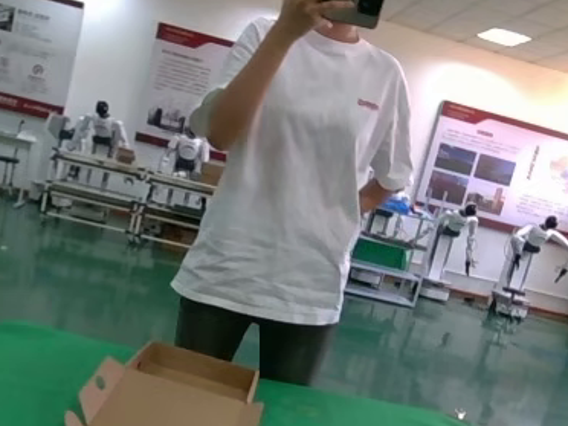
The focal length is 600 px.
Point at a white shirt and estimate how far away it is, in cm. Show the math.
Location: (269, 254)
Edge pixels: (243, 313), (379, 50)
Apparent span = sqrt((379 - 243)**2 + (313 - 50)**2) = 296 px
Physical span ~ 66.7 cm
Distance from the camera = focal length * physical span / apparent span = 600 * 66.7 / 296 = 135.2 cm
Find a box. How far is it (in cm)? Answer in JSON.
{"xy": [177, 409], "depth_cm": 105.4}
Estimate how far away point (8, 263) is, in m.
4.972
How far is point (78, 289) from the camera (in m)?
4.787
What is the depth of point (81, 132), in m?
7.730
